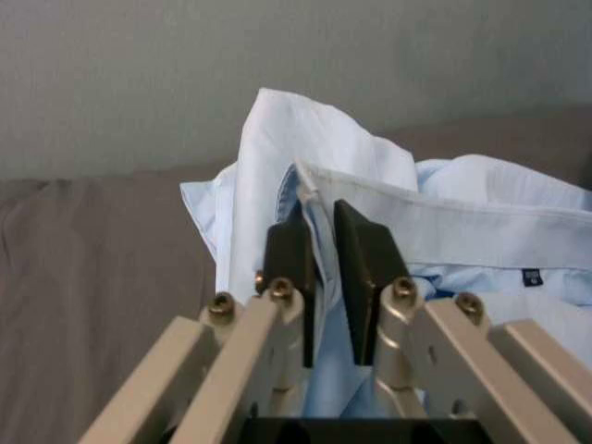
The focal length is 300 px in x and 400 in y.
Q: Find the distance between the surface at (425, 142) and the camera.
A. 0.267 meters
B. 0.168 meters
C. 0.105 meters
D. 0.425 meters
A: D.
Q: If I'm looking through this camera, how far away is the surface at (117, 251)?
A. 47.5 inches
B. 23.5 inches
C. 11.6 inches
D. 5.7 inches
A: C.
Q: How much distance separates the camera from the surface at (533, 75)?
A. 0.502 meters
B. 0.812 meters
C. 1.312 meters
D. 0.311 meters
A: A.
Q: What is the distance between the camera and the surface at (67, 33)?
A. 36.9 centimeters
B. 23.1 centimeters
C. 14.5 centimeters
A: A.
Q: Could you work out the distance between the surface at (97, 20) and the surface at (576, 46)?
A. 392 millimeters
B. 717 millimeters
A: B.
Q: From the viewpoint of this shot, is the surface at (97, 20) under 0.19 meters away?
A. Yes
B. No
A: B.
